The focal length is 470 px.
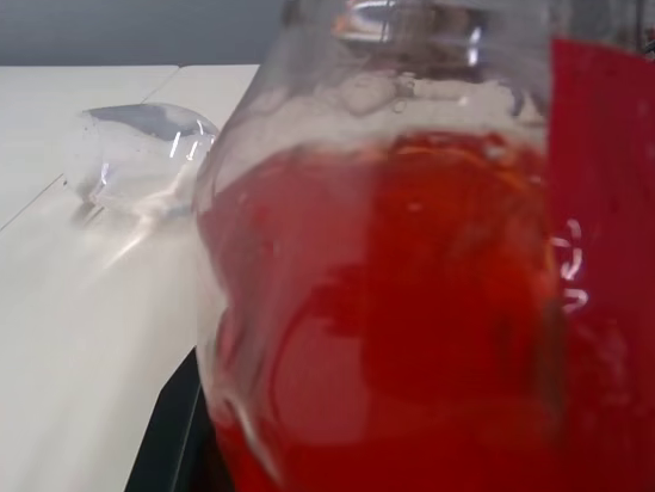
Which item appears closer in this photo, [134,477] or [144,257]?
[134,477]

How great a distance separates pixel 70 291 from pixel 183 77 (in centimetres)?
35.3

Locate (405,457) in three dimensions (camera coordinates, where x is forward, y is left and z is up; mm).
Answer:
(75, -12, -34)

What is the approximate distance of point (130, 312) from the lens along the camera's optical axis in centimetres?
23.2

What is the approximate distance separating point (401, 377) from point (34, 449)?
0.16 meters

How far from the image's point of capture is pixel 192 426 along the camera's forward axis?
0.07 m

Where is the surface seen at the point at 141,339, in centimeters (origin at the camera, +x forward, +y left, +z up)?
(21.7, 8.7, -4.4)

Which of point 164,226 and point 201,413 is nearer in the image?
point 201,413

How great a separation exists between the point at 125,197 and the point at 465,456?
0.26 m

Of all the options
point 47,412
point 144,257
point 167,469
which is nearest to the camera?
point 167,469

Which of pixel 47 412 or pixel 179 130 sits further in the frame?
pixel 179 130

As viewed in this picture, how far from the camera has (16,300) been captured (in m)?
0.24

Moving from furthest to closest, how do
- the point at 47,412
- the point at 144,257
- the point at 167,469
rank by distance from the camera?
1. the point at 144,257
2. the point at 47,412
3. the point at 167,469

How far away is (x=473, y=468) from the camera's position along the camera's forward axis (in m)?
0.08

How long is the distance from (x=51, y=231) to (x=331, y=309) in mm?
245

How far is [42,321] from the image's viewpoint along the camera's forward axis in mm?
228

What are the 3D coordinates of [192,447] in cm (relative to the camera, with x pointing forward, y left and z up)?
(6.3, 1.8, -2.7)

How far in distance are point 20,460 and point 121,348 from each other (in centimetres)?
5.8

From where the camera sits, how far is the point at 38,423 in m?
0.18

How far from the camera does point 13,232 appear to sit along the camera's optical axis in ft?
0.95

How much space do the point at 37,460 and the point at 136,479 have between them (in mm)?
148

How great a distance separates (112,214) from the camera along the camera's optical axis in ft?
0.99

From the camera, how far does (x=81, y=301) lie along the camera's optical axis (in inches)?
9.41
